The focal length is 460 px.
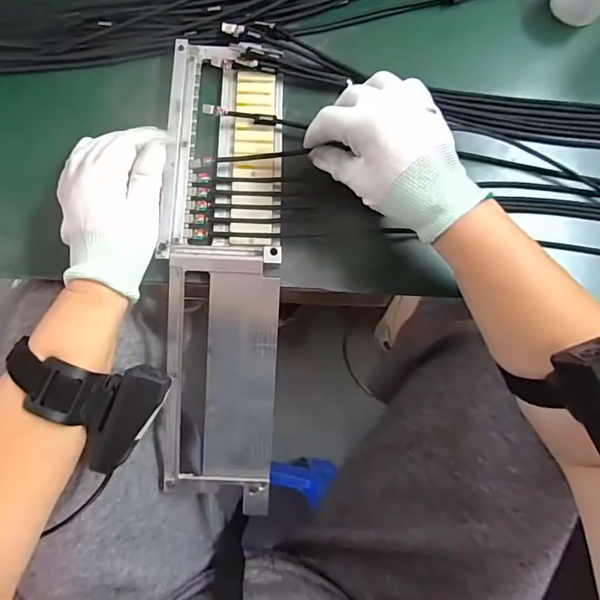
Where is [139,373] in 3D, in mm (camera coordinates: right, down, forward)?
(-113, 47, 319)

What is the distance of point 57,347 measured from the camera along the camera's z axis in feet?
0.961

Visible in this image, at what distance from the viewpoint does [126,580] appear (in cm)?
38.7

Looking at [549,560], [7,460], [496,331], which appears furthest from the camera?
[549,560]

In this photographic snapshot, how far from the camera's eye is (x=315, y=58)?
15.31 inches

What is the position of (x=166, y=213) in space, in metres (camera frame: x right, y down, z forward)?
(-0.109, -0.072, 0.353)

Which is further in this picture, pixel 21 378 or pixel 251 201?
pixel 251 201

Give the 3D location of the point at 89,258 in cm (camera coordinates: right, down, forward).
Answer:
(-14.4, -3.0, 29.7)

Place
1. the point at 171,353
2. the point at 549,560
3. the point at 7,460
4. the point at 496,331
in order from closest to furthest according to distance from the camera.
1. the point at 7,460
2. the point at 496,331
3. the point at 171,353
4. the point at 549,560

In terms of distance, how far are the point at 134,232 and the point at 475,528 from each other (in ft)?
1.125

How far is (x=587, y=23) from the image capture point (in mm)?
437

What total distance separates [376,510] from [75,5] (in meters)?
0.526

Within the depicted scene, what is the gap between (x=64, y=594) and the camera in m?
0.375

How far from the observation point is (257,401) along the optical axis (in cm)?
39.6

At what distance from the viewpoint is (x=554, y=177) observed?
0.428 m

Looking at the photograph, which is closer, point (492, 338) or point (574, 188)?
point (492, 338)

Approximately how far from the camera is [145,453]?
1.305 feet

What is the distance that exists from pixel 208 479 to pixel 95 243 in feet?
0.732

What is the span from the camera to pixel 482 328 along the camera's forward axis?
35.3 cm

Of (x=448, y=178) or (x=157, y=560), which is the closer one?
(x=448, y=178)

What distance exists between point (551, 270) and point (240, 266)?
0.697ft

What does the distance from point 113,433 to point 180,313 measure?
98 millimetres
